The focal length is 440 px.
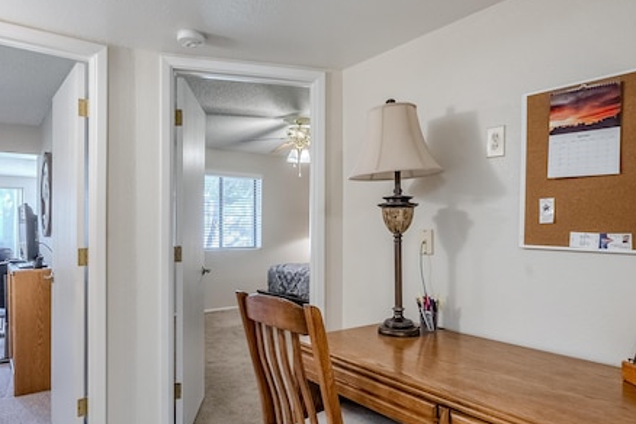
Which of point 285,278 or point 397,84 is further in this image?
point 285,278

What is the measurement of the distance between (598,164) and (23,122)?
4763 mm

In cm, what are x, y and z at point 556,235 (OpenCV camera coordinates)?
(85, 9, 158)

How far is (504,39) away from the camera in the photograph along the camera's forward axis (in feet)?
5.85

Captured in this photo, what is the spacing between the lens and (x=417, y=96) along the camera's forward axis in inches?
83.5

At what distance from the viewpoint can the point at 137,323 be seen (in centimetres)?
218

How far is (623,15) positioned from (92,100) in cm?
216

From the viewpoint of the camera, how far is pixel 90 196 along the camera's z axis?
6.91 feet

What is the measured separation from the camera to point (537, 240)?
164 cm

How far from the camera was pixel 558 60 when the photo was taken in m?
1.61

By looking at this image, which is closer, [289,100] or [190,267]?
[190,267]

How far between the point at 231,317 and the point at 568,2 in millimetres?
5012

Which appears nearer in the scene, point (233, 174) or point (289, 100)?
point (289, 100)

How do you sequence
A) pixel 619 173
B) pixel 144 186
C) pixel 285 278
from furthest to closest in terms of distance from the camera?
pixel 285 278 > pixel 144 186 > pixel 619 173

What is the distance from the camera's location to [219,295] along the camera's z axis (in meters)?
6.13

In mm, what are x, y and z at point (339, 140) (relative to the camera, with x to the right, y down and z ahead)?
(117, -404, 2527)

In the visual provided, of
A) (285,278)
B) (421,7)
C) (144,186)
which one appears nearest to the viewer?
(421,7)

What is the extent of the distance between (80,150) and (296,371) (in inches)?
63.8

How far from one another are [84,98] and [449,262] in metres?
1.89

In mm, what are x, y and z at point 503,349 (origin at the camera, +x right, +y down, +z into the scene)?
(682, 509, 1615)

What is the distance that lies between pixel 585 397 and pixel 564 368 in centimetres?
26

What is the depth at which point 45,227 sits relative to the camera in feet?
10.8

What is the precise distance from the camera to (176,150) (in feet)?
7.76
